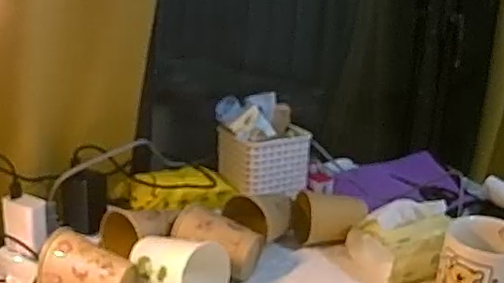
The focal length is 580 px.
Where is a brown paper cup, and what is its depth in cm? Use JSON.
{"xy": [196, 225], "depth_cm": 60.8}
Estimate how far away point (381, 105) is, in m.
1.407
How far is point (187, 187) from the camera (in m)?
0.682
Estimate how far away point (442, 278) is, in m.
0.576
